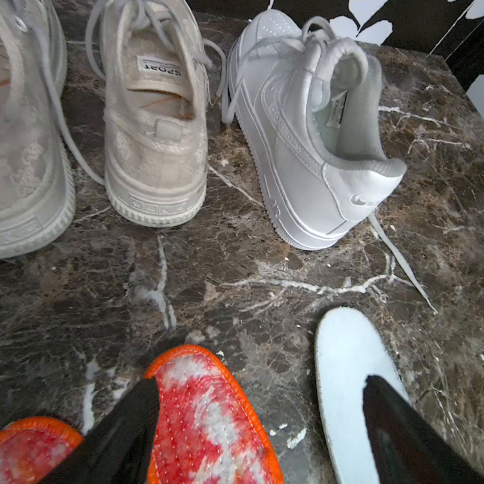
If this photo were flipped horizontally, which side of the orange-edged red-and-white fabric insole at (207, 418) would the flat white foam insole at (341, 368) appear on, left or right? left
Going to the flat white foam insole at (341, 368) after the orange-edged red-and-white fabric insole at (207, 418), would the gripper head left or right? right
